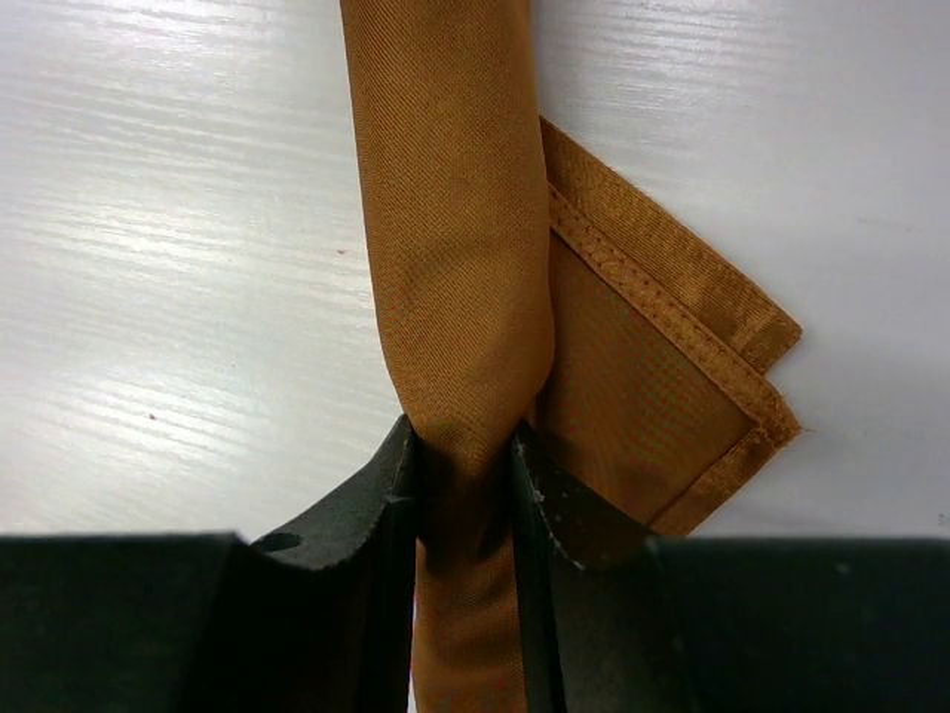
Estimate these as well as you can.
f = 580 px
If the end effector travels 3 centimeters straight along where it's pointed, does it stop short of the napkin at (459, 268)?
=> no
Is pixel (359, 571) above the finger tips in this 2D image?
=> no
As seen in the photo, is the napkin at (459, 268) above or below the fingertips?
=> above
